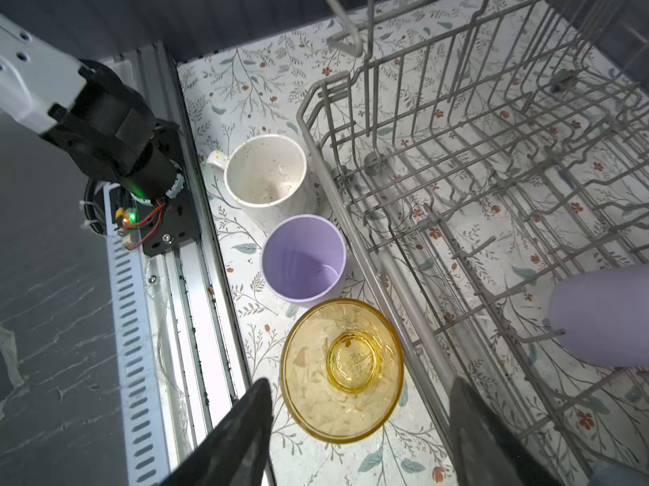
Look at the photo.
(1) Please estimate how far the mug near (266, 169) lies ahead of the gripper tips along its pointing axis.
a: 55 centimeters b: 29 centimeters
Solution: b
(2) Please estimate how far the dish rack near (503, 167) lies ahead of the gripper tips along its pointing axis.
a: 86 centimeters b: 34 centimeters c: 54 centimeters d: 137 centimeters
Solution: b
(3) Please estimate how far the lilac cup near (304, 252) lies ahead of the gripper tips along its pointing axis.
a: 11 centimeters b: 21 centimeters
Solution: b
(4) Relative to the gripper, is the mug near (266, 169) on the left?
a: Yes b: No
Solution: a
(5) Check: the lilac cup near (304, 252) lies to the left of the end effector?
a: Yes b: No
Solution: a
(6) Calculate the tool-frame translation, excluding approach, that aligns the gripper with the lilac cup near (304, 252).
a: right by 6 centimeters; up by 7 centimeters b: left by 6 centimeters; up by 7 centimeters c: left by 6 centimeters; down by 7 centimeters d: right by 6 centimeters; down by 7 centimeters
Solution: c
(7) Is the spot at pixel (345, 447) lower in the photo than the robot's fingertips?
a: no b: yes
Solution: b
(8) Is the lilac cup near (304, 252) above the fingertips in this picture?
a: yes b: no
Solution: a
